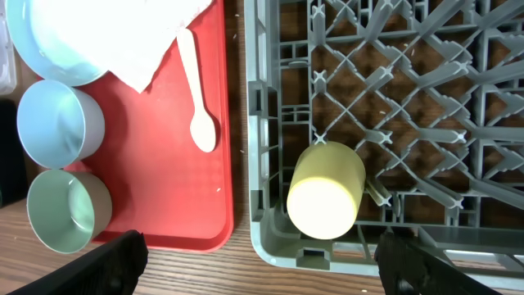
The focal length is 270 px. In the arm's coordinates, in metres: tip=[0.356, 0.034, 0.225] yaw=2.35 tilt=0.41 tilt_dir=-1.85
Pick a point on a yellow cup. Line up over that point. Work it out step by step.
Yellow cup: at (325, 190)
Where the gripper would land: (293, 175)
Offset right in the image: about 0.027 m
Offset up in the image: about -0.008 m
Image right, in the arm's axes = (cos(yaw), sin(yaw)) = (cos(2.35), sin(2.35)) = (-0.703, 0.711)
Image up, in the arm's axes = (-sin(yaw), cos(yaw)) = (-0.711, -0.703)
Move = offset right * image right + offset up * image up = 0.027 * (-0.703, 0.711) + (-0.008) * (-0.711, -0.703) = (-0.013, 0.025) m
New position = tip + move = (0.356, 0.034) + (-0.013, 0.025) = (0.343, 0.059) m
Length of the move = sqrt((-0.013)^2 + 0.025^2) = 0.028 m
Lined up to begin with (within 0.02 m)? 0.028 >= 0.02, so no
